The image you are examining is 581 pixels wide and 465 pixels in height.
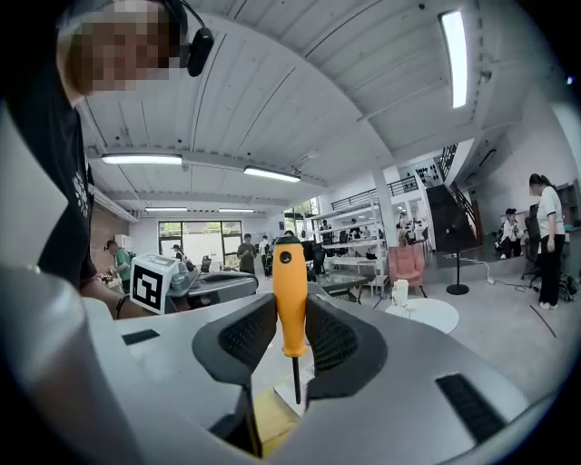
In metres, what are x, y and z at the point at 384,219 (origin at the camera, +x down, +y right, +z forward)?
(-0.215, 2.033, 2.691)

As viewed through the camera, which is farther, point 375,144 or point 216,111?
point 375,144

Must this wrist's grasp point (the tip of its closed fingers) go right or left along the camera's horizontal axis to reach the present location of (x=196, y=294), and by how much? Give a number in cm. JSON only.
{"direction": "left", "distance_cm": 12.8}

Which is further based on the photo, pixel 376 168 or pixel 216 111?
pixel 376 168

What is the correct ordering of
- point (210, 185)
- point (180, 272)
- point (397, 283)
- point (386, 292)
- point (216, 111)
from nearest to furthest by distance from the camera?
point (180, 272) → point (397, 283) → point (216, 111) → point (386, 292) → point (210, 185)

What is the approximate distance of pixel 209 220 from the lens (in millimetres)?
5225

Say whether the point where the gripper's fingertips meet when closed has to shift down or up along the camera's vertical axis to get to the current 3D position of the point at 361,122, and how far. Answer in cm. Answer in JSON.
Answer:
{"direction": "up", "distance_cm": 145.4}

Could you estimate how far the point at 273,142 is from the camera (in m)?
2.075

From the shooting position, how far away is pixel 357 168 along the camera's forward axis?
10.093 ft

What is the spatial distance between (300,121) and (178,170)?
2.537 metres

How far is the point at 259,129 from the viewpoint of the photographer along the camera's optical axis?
5.708 ft

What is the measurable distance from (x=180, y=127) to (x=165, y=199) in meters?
2.707

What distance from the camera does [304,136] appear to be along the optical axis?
201.6 cm

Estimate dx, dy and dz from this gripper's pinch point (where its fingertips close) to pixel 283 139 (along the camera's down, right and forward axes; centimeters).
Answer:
(-152.4, -12.0, 192.6)

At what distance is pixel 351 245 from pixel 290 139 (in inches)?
95.86

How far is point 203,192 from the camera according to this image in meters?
3.543

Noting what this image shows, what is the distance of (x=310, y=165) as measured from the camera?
9.776 feet

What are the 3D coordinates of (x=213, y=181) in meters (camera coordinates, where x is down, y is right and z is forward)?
(-1.184, -1.915, 3.052)

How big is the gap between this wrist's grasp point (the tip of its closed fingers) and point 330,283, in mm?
1799

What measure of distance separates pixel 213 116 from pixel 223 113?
0.146m

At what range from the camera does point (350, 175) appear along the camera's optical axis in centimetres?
325.8

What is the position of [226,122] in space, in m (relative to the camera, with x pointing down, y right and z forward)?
(-1.442, -0.874, 1.487)

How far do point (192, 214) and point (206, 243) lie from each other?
1333mm

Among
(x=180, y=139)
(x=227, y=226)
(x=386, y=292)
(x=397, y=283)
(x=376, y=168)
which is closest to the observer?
(x=397, y=283)

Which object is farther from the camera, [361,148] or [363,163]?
[363,163]

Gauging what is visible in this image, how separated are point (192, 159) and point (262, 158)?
50.10 inches

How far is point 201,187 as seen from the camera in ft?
10.691
